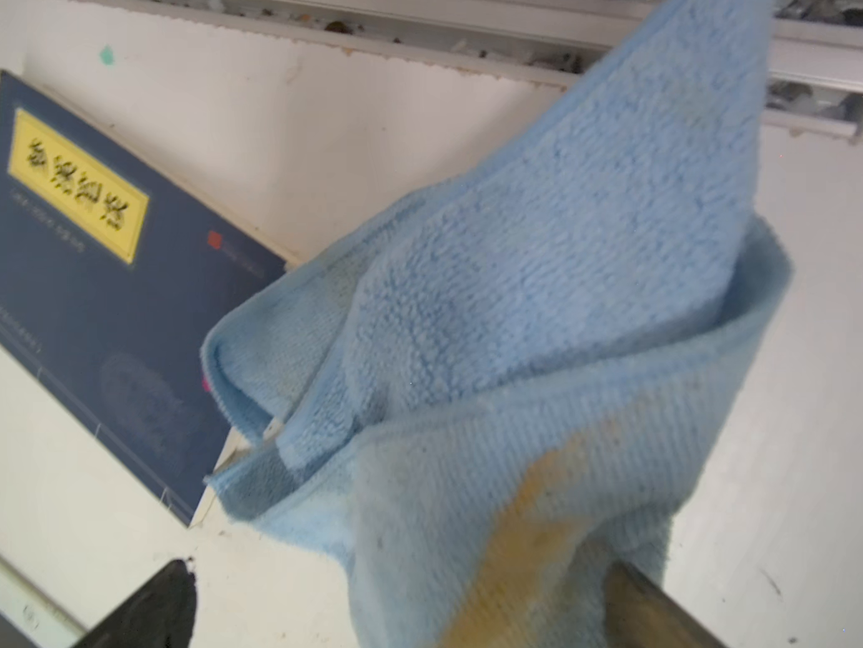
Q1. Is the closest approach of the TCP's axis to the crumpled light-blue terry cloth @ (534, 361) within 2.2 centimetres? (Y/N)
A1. N.

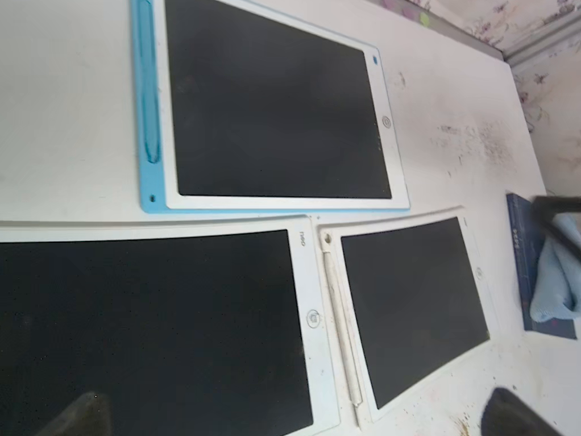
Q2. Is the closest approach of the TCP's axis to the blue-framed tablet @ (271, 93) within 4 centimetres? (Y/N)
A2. Y.

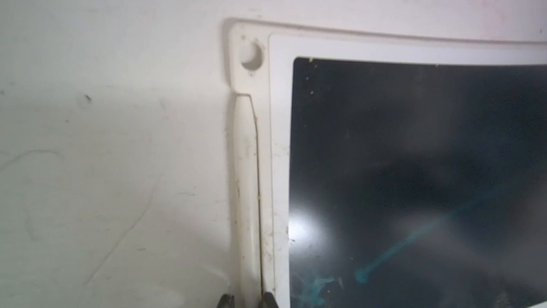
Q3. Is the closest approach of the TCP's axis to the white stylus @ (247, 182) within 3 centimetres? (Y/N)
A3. N.

